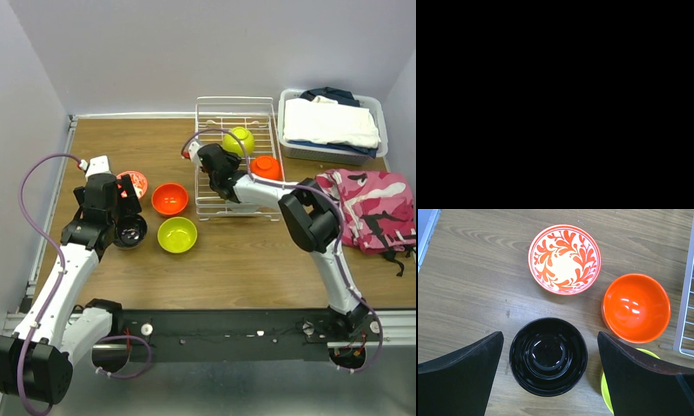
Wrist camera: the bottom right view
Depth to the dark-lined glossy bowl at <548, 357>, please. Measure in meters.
The depth is 0.282 m.
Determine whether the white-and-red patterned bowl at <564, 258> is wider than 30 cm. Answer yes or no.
no
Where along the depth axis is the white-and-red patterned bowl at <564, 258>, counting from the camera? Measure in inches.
Looks like 11.9 in.
